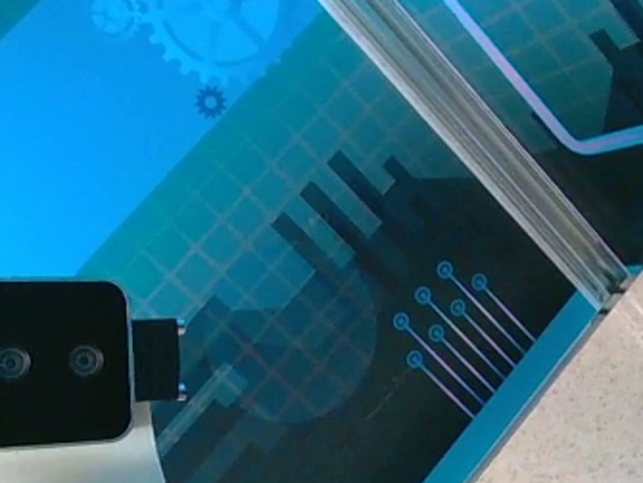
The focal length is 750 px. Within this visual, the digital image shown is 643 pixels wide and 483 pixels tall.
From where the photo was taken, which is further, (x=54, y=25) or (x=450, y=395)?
(x=450, y=395)

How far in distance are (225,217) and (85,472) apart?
1.843 ft

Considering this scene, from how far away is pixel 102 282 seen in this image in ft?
0.622

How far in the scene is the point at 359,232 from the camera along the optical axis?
2.568ft

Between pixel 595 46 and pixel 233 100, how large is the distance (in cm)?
31.9

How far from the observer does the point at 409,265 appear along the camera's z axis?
80.2cm

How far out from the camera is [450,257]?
2.686ft

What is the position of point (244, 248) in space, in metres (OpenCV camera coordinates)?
(-0.076, 0.007, 0.738)

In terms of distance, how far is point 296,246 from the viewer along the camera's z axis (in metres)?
0.758

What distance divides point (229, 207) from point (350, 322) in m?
0.171

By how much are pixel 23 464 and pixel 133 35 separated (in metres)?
0.598

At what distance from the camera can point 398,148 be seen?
2.629ft

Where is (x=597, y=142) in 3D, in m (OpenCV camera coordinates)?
(0.251, -0.089, 0.735)

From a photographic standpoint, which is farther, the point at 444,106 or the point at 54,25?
the point at 444,106

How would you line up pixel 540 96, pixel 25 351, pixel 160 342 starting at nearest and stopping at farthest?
pixel 25 351, pixel 160 342, pixel 540 96

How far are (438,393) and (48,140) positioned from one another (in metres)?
0.472

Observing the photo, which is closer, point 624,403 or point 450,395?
point 624,403

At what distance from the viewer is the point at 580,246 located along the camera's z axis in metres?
0.844

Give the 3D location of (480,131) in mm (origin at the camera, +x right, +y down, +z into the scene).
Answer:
(161, -111, 808)

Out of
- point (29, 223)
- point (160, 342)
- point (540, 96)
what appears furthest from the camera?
point (540, 96)

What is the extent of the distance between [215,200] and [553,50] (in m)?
0.326

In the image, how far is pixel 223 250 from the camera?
0.730m

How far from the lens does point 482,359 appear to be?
2.721 feet
